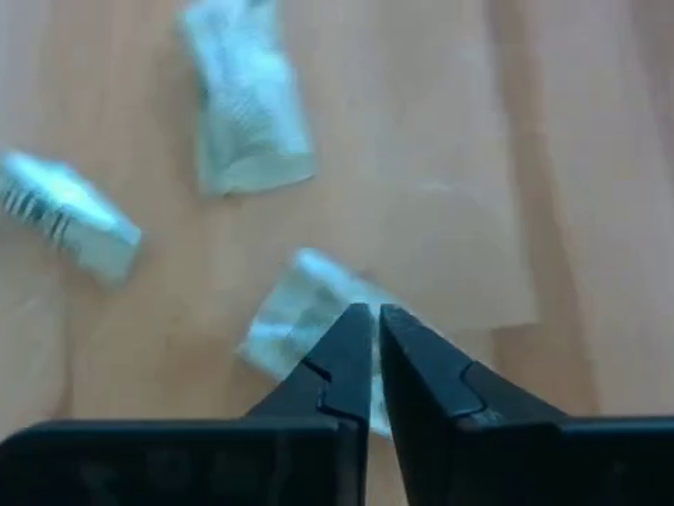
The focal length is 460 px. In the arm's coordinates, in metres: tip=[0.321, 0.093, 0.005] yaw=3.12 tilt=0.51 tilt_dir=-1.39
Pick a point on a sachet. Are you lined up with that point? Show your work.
Sachet: at (294, 328)
Where the gripper would land: (384, 327)
Error right in the image ≈ -0.023 m
Error up in the image ≈ 0.000 m
Image right, in the arm's axes = (cos(yaw), sin(yaw)) = (cos(3.12), sin(3.12)) = (-1.000, 0.022)
Image up, in the arm's axes = (-sin(yaw), cos(yaw)) = (-0.022, -1.000)
Move = error right × image right + error up × image up = -0.023 × (-1.000, 0.022) + 0.000 × (-0.022, -1.000) = (0.023, -0.001) m
Goal = tip + move = (0.321, 0.093) + (0.023, -0.001) = (0.344, 0.092) m
Length of the move = √(0.023² + (-0.001)²) = 0.023 m
Lined up (within 0.02 m)? 0.023 ≥ 0.02, so no
